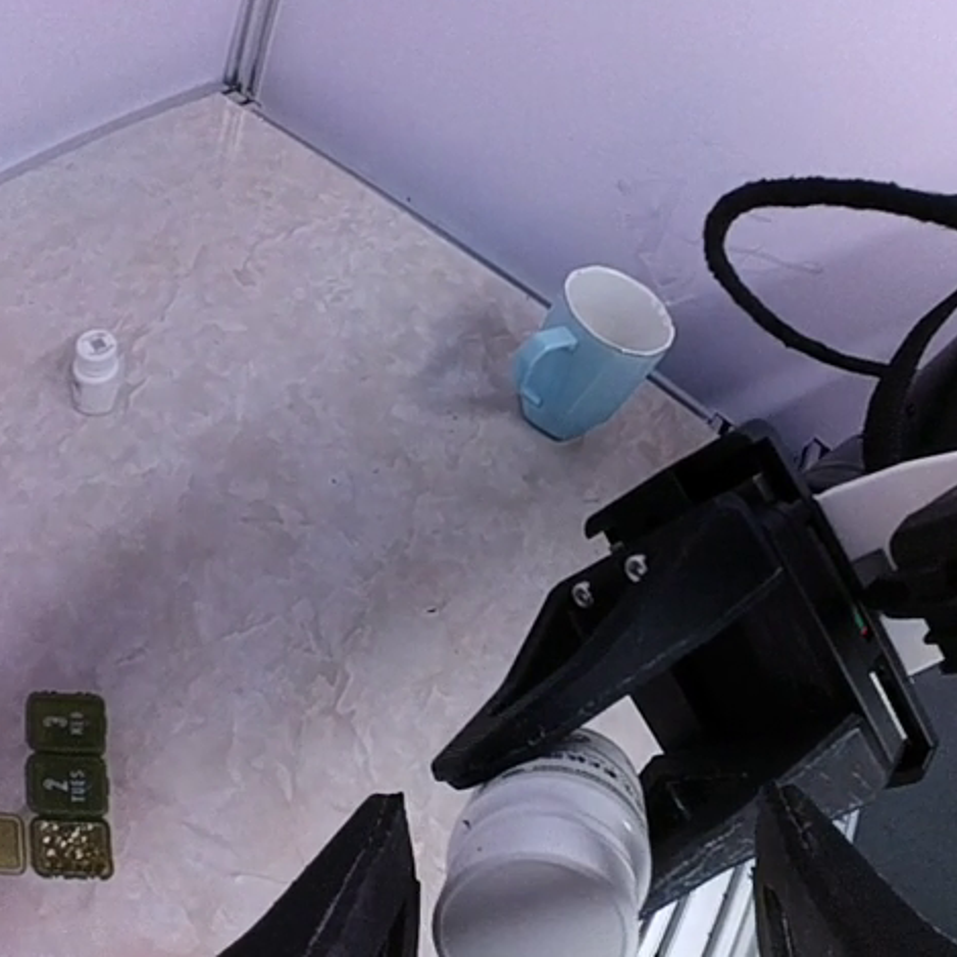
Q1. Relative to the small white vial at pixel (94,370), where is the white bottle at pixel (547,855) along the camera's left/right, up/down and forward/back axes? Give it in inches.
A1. right 10.8 / down 4.2 / back 10.5

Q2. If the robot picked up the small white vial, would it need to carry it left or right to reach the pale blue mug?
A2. right

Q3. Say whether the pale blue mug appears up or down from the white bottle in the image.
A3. up

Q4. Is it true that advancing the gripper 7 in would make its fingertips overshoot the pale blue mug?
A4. no

